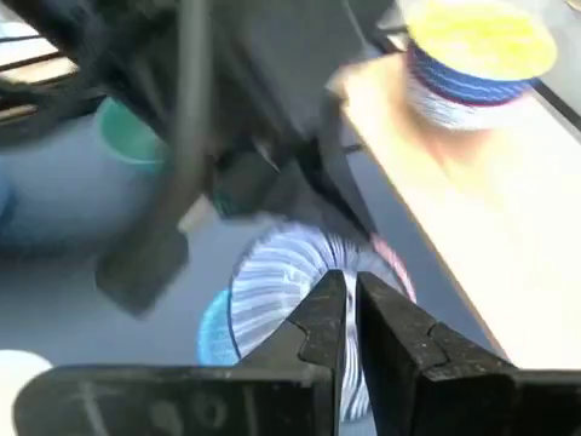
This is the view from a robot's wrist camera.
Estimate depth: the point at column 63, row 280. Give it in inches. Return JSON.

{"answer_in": 19.0}

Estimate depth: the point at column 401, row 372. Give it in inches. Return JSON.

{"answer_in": 2.4}

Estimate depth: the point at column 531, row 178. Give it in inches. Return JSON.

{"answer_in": 14.1}

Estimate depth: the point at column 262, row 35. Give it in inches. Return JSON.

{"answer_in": 5.6}

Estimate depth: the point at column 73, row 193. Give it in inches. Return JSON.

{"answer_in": 21.8}

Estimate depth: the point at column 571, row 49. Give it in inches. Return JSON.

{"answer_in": 75.8}

